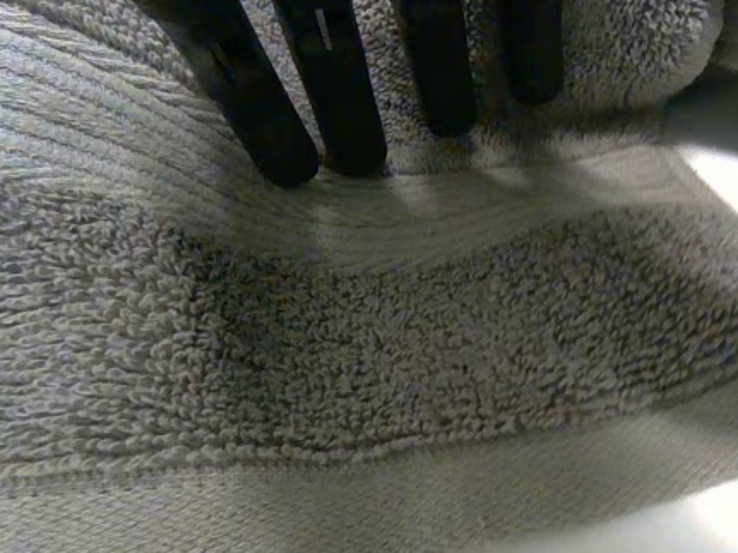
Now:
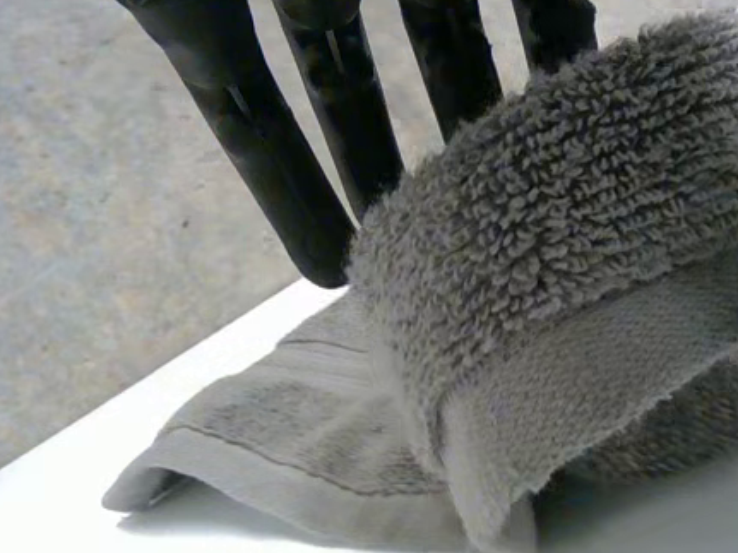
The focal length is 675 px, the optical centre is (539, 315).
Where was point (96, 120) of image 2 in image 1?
out of view
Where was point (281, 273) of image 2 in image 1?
out of view
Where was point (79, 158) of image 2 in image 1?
out of view
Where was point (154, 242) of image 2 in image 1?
out of view
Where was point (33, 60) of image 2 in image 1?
out of view
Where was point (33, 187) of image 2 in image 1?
out of view
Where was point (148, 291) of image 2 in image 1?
out of view
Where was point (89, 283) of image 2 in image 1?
out of view
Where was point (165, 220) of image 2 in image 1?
out of view
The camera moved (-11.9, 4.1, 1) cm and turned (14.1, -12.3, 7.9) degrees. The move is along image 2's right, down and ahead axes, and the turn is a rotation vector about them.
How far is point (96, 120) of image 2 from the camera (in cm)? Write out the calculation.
Match in image 1: out of view, so can't triangulate
Depth by eye: about 57.8 cm
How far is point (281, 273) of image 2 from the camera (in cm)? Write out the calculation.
Match in image 1: out of view, so can't triangulate
Depth by eye: about 66.9 cm
